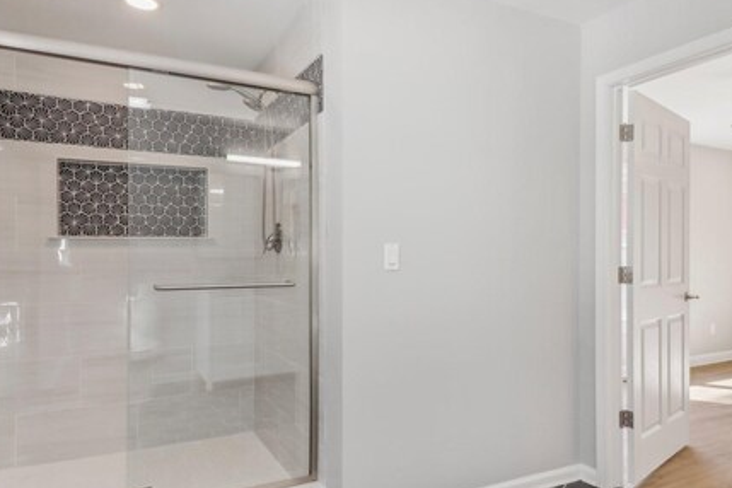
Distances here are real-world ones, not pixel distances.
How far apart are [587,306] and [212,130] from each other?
209 centimetres

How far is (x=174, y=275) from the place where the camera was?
8.61 feet

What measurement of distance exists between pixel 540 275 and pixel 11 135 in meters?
2.86

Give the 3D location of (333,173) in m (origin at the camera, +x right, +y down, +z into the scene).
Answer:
(-0.14, -0.30, 2.36)

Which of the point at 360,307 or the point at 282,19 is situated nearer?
the point at 360,307

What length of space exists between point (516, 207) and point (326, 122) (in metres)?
1.01

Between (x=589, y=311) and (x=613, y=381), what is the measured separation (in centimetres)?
37

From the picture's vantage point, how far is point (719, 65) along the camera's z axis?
361 cm

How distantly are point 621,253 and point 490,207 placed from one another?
76 centimetres

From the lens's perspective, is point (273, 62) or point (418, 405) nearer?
point (418, 405)

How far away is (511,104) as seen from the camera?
105 inches

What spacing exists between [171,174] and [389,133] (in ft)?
3.43

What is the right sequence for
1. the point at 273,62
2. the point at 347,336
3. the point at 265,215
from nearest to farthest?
1. the point at 347,336
2. the point at 265,215
3. the point at 273,62

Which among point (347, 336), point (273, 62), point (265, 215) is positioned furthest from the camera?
point (273, 62)

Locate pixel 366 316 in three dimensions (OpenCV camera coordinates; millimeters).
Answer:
(3, 314, 2272)

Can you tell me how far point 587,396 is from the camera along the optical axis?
108 inches

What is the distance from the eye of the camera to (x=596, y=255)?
2726mm

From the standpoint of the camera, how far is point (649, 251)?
283 cm

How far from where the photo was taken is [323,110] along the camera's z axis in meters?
2.47

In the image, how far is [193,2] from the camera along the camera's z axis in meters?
2.75

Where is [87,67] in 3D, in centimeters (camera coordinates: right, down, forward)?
(-120, -75, 244)

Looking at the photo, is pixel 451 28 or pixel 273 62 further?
pixel 273 62

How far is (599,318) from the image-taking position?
2.69m
